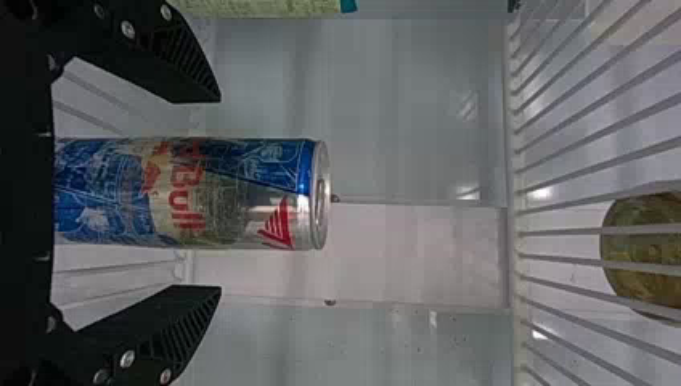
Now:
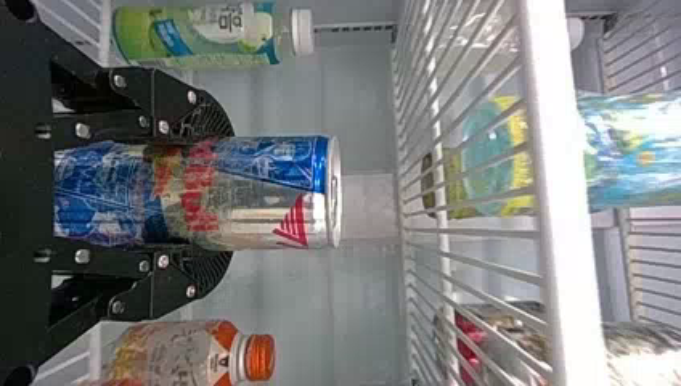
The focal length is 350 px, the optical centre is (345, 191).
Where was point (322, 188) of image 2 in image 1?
moved
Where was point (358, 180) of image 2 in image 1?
[446, 215]
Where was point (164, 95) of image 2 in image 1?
moved
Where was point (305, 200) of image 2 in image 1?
moved
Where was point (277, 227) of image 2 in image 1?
moved
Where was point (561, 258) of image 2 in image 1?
out of view
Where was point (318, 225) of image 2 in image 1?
moved
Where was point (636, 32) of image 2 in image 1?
out of view
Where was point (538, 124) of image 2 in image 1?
out of view
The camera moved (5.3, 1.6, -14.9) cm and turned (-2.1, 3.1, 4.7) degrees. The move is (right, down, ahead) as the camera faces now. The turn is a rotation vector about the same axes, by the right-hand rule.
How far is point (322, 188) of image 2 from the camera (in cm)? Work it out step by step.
Same point in image 1: it moved, so can't triangulate
Depth by eye ≈ 14.8 cm
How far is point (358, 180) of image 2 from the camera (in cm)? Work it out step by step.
Same point in image 1: (446, 215)
Lens distortion: small
Corrected for the turn = (446, 215) rotated by (2.1, -3.1, -4.7) degrees = (427, 194)
Disparity in x = 427 - 358 = 69 px
Pixels from centre = 427 - 345 = 82 px
Depth = (focal length · move right - pixels from centre · move ahead) / disparity = (350 · 5.3 - 82 · (-14.9)) / 69 = (1855 - (-1221.8)) / 69 = 3076.8 / 69 = 44.6 cm
